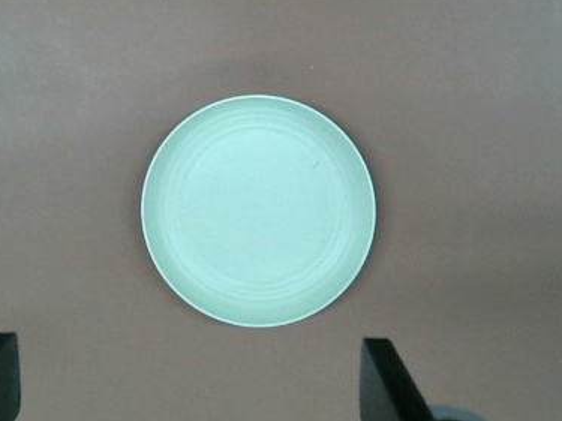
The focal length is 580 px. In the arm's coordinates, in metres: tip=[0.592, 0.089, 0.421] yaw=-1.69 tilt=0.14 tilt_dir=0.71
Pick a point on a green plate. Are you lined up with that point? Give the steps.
Green plate: at (258, 210)
Going straight down, the gripper lands at: (262, 188)
Gap right in the image ≈ -0.004 m
Gap up in the image ≈ -0.022 m
Image right, in the arm's axes = (cos(yaw), sin(yaw)) = (cos(-1.69), sin(-1.69)) = (-0.119, -0.993)
Image up, in the arm's axes = (-sin(yaw), cos(yaw)) = (0.993, -0.119)
Move = gap right * image right + gap up * image up = -0.004 * (-0.119, -0.993) + (-0.022) * (0.993, -0.119) = (-0.021, 0.007) m
Goal = tip + move = (0.592, 0.089) + (-0.021, 0.007) = (0.571, 0.096) m
Distance to move = sqrt((-0.021)^2 + 0.007^2) = 0.022 m
Lined up (within 0.02 m)? 0.022 >= 0.02, so no
